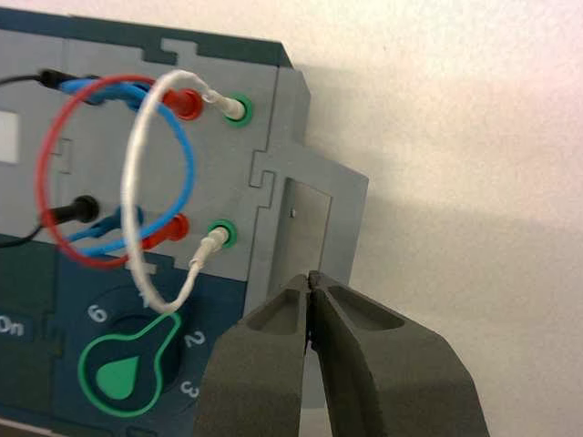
camera-to-point (76, 378) distance (mm) ... 205
point (355, 111) distance to camera (mm) ... 255
point (417, 137) camera range (mm) ... 253
